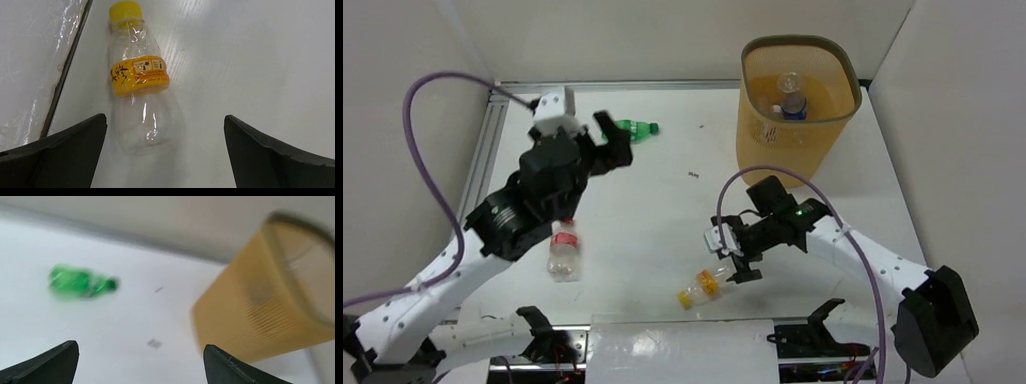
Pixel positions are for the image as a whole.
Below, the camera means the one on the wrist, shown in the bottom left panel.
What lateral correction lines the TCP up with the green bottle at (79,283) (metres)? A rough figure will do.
Left: 0.15 m
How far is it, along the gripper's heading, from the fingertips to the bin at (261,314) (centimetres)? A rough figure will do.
19 cm
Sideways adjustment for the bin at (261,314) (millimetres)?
Right: 205 mm
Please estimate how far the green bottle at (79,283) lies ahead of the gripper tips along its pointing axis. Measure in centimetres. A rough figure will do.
31 cm
